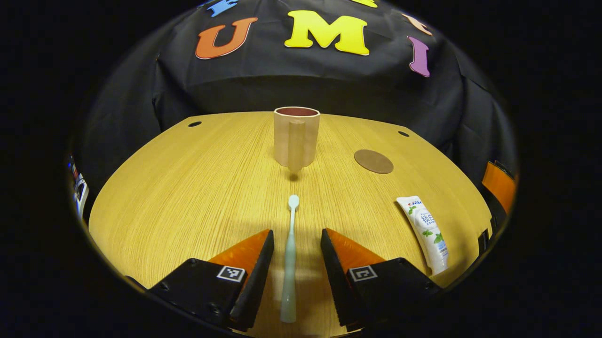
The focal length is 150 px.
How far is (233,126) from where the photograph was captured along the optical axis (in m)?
0.410

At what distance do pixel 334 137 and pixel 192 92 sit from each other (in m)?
0.641

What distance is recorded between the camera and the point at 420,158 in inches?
13.69

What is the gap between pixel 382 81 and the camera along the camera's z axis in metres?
0.440

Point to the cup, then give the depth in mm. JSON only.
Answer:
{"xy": [296, 138], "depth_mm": 190}

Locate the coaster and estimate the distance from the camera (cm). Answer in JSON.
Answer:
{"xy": [373, 161], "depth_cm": 30.1}

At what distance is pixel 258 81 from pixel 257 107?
127 millimetres

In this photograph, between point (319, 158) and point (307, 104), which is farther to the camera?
point (307, 104)

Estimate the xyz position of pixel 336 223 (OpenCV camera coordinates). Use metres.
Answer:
(0.046, 0.071, 0.173)

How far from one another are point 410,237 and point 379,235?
5.6 cm

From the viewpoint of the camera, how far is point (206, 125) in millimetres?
423

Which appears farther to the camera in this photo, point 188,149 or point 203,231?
point 188,149

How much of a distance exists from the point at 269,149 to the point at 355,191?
193 mm

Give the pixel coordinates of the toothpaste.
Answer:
[423, 233]

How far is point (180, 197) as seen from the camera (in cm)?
17.6

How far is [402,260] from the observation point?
0.067 meters

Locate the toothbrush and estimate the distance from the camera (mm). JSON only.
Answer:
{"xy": [289, 256], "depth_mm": 132}

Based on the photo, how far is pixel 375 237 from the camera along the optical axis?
155 millimetres

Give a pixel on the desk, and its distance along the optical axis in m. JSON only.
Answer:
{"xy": [188, 188], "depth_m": 0.195}

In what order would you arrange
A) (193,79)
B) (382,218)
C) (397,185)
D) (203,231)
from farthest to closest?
(193,79)
(397,185)
(382,218)
(203,231)

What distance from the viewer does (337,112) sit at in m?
0.563

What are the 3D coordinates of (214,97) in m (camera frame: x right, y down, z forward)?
(-0.354, -0.362, 0.479)
